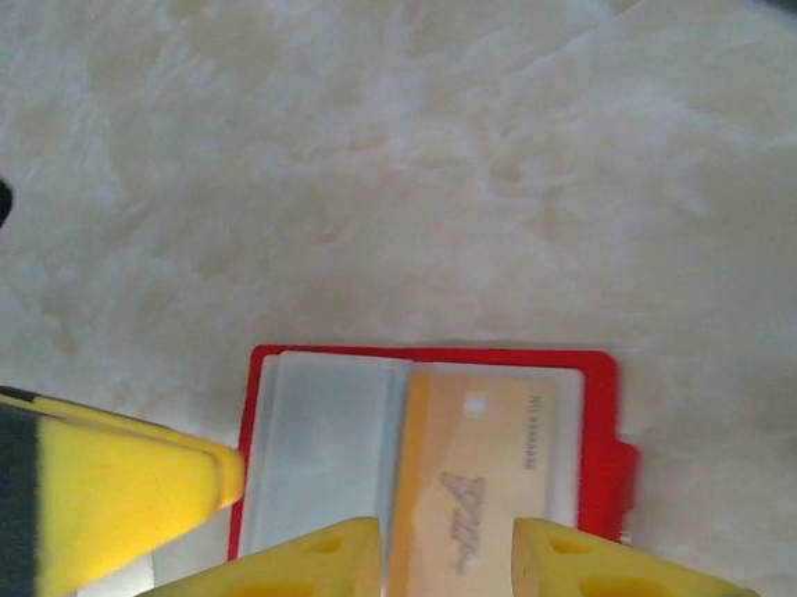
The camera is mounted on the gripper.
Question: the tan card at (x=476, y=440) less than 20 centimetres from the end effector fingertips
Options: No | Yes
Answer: Yes

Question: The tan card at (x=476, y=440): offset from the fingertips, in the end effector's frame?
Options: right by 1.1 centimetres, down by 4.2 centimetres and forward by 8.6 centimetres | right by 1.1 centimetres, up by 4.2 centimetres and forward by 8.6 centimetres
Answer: right by 1.1 centimetres, down by 4.2 centimetres and forward by 8.6 centimetres

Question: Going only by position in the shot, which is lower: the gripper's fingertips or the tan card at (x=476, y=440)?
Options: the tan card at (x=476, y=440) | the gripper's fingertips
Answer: the gripper's fingertips

